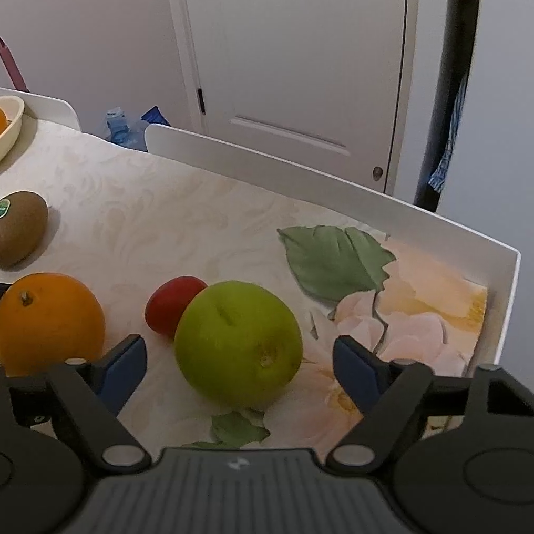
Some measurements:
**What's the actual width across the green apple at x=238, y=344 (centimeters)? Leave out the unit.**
5.2

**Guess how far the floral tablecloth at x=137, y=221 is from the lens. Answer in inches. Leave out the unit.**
10.4

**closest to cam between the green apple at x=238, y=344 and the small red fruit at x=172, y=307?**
green apple

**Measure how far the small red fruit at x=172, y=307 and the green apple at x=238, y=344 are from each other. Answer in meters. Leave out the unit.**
0.053

